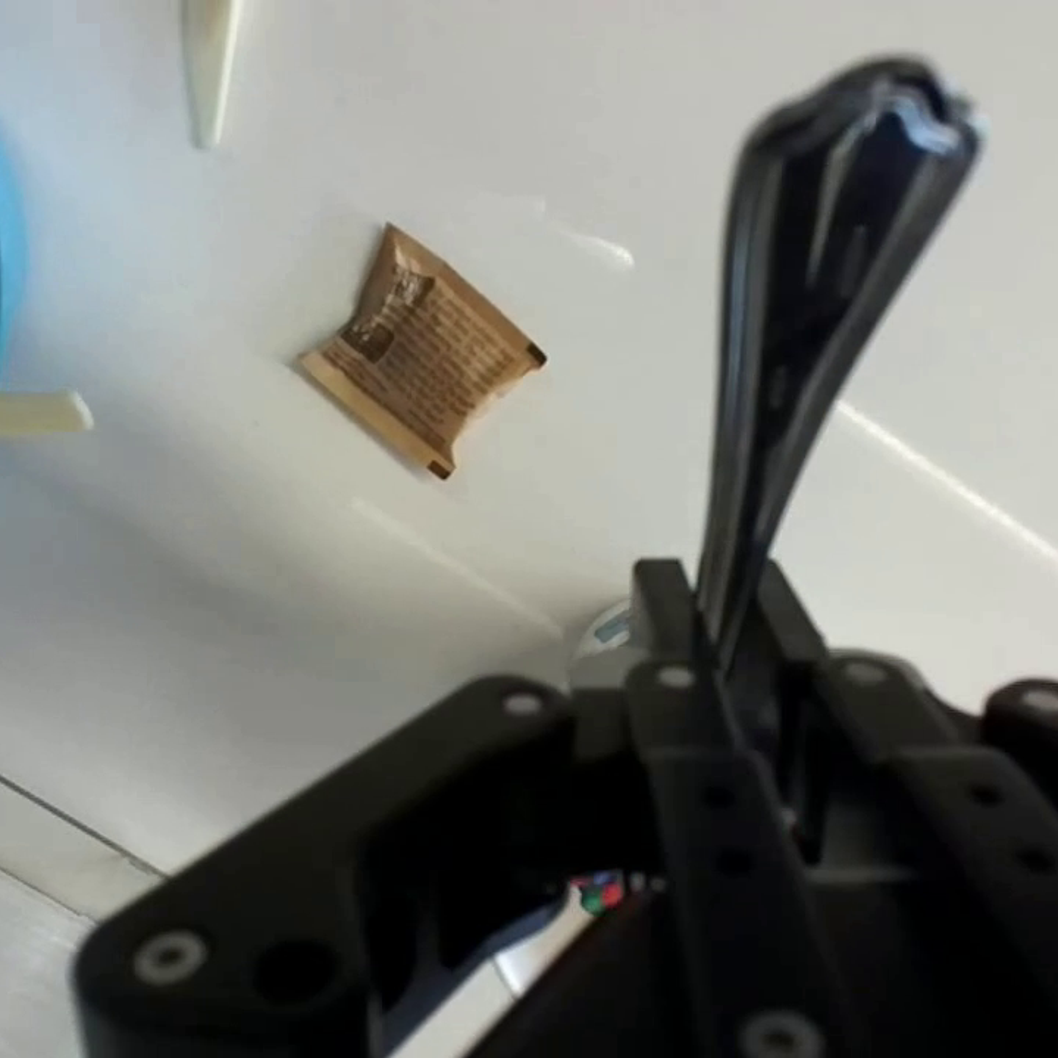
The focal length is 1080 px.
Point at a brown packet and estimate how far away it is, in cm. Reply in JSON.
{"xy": [431, 350], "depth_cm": 30.5}
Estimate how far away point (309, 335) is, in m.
0.314
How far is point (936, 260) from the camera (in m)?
0.291
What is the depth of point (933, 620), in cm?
32.2
